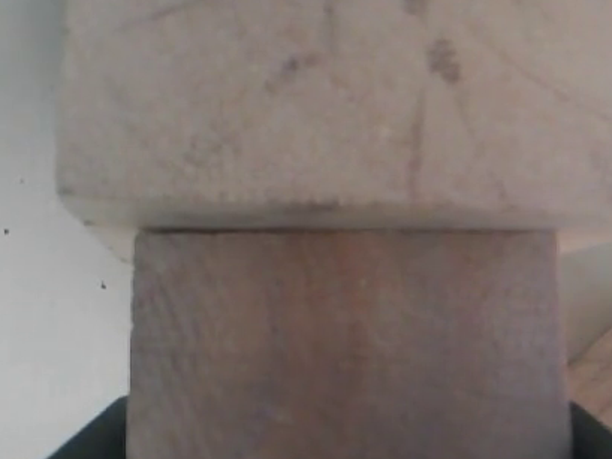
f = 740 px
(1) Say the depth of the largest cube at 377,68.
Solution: About 9.3 centimeters.
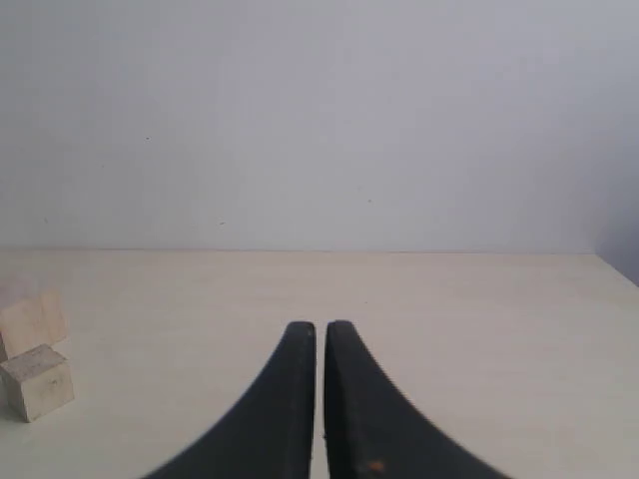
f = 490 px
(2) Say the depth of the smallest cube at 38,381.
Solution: About 39.9 centimeters.
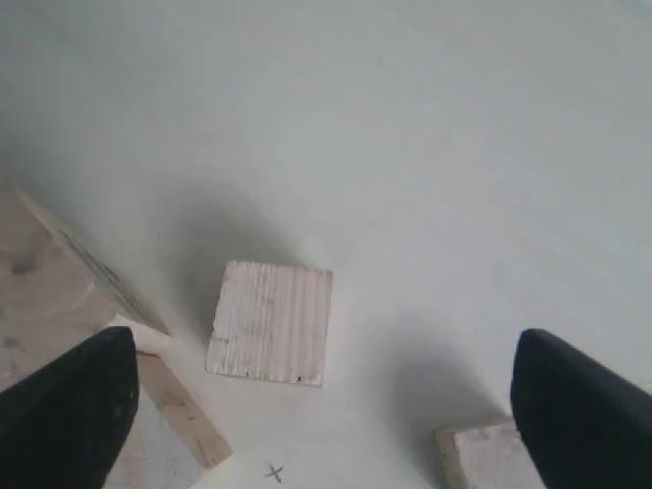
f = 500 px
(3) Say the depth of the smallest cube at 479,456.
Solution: About 21.1 centimeters.
